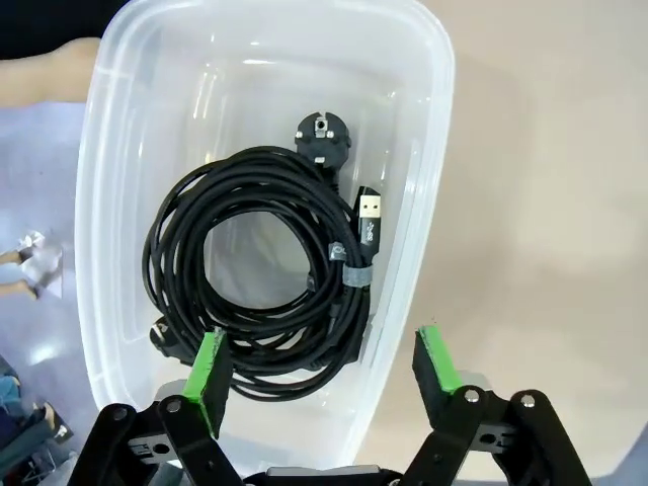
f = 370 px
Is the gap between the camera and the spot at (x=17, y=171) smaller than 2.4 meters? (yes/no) Yes
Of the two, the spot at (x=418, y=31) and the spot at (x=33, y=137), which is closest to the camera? The spot at (x=418, y=31)
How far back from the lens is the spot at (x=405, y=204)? About 0.175 meters
